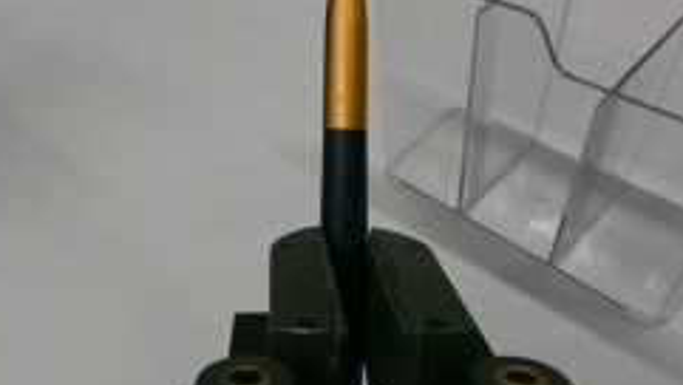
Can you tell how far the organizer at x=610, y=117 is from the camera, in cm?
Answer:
17.8
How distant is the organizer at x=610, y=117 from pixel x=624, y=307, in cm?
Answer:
8.0
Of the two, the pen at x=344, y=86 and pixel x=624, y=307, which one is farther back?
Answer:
pixel x=624, y=307
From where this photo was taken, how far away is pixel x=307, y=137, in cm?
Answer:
30.1
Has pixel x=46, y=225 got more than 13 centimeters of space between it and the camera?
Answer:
yes
